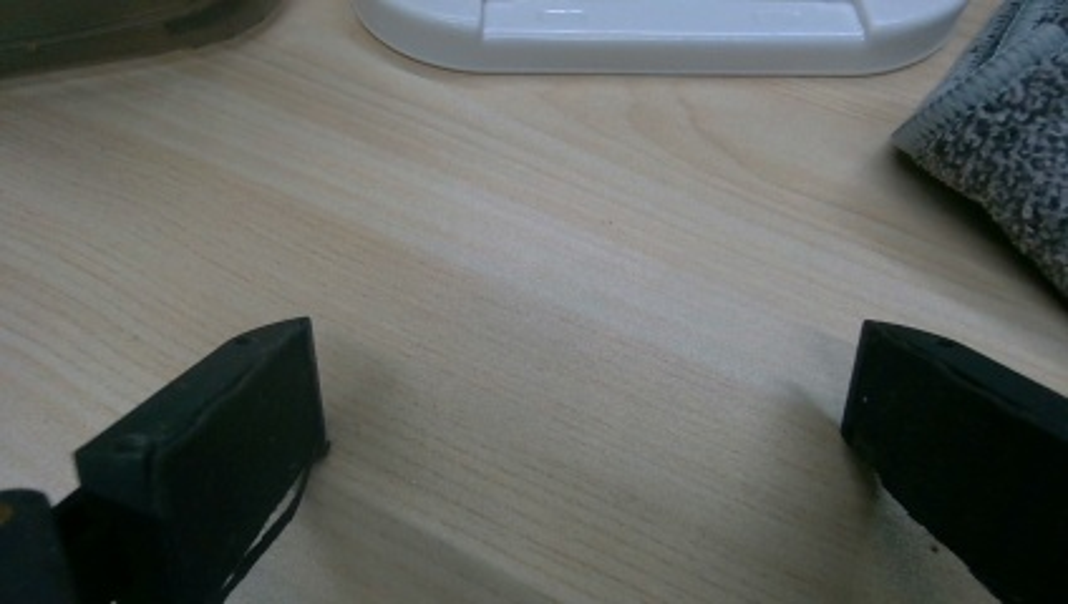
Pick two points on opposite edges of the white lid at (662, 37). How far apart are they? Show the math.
Actual span ≈ 14.3 cm
Edges: (379, 37), (945, 37)
Apparent span = 945 − 379 = 566 px
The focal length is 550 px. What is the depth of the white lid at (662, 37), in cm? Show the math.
Distance = focal length × actual span / apparent span = 550 × 14.3 / 566 = 13.9 cm
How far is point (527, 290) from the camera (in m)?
0.111
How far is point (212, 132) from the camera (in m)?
0.131
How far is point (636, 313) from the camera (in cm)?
10.9
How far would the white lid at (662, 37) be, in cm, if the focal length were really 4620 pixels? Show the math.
Distance = focal length × actual span / apparent span = 4620 × 14.3 / 566 = 116.7 cm
